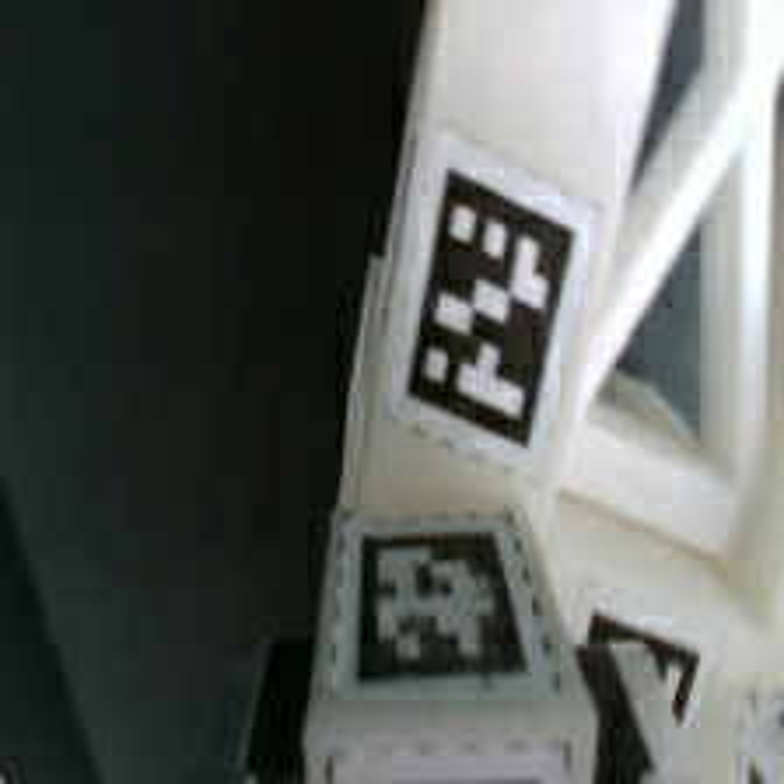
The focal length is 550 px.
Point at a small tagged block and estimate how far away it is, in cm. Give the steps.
Position in the image: (446, 652)
Opposite edges: (320, 649), (568, 649)
Apparent size = 568 − 320 = 248 px
Actual size ≈ 2.8 cm
Distance from the camera = focal length × actual size / apparent size = 550 × 2.8 / 248 = 6.2 cm
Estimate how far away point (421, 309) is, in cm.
8.0
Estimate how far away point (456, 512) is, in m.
0.086
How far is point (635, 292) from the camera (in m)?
0.090
